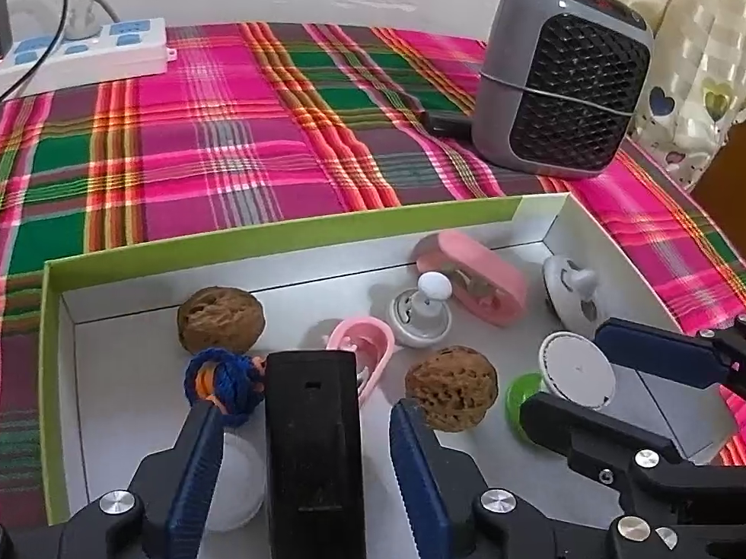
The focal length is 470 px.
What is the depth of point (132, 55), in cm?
29.8
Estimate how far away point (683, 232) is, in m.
0.282
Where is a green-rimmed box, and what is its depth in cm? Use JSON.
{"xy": [53, 354], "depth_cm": 13.2}
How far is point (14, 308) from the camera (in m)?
0.168
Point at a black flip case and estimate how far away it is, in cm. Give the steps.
Pixel: (314, 453)
Edge pixels: (267, 469), (361, 464)
Size in the image = sqrt((361 - 267)^2 + (469 - 464)^2) = 94 px
True size ≈ 2.4 cm
Distance = focal length * true size / size in the image = 470 * 2.4 / 94 = 12.0 cm
